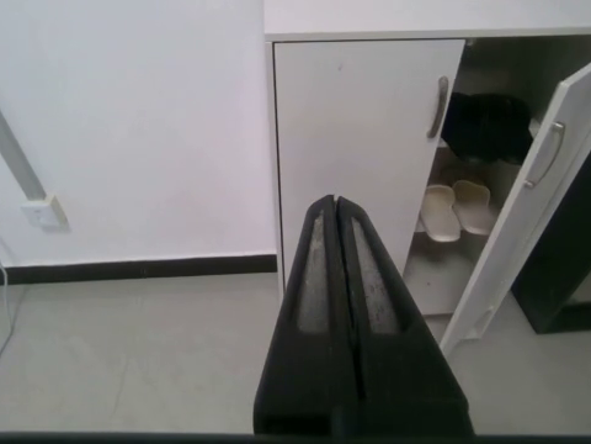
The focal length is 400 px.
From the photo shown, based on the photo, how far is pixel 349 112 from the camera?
2.094 feet

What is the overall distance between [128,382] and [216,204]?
1.776 ft

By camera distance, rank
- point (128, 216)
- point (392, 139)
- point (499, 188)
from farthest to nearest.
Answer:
1. point (128, 216)
2. point (499, 188)
3. point (392, 139)

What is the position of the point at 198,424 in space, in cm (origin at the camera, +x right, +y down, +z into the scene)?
(-24.7, 51.6, 102.2)

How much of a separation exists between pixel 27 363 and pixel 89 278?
291mm

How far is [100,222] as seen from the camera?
3.861 feet

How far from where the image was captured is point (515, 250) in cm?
87.4

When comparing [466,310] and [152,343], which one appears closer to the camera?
[466,310]

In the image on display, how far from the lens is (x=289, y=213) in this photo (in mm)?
773

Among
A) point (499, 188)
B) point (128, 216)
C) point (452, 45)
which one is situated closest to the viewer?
point (452, 45)

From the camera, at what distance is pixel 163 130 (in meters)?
0.991

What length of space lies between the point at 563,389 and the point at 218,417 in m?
0.935

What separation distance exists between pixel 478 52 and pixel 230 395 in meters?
1.040

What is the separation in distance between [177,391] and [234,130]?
705 millimetres

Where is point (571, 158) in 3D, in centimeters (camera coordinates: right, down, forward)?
(51.1, -11.7, 73.4)

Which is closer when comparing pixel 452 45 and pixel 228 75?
pixel 452 45

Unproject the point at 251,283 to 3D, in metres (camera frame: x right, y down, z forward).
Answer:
(-0.143, 0.199, 1.318)

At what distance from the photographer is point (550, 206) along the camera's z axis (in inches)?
31.97

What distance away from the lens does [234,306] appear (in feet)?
4.134

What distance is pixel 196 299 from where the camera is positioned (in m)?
1.277

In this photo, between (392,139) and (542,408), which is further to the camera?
(542,408)

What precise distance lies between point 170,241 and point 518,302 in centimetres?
110.4

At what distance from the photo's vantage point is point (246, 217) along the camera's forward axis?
1200 mm
